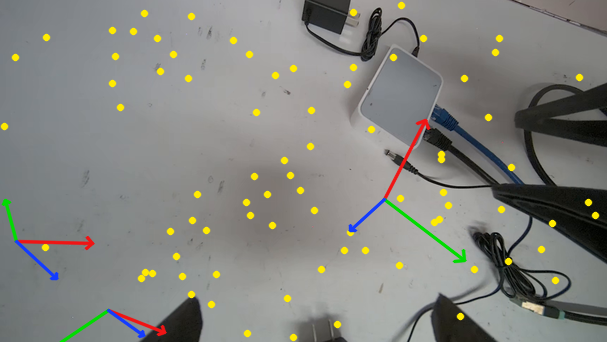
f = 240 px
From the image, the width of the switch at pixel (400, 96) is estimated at 70 millimeters.
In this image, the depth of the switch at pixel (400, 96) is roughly 244 millimeters.
